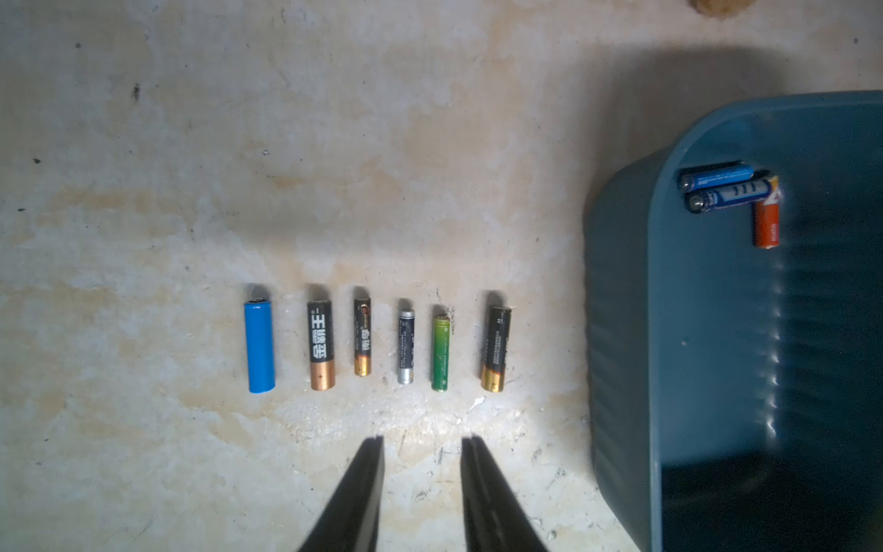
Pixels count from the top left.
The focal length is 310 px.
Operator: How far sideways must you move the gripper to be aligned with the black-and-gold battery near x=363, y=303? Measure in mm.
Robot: 39 millimetres to the left
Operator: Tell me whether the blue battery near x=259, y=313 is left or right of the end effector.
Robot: left
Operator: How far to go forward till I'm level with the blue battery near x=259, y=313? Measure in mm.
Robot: 82 millimetres
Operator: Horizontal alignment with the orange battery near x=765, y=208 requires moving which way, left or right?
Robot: right
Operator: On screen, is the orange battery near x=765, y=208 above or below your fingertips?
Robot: above
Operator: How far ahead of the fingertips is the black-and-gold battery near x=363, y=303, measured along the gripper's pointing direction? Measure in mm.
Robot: 92 millimetres
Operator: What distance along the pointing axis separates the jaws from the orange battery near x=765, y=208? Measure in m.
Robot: 0.133 metres
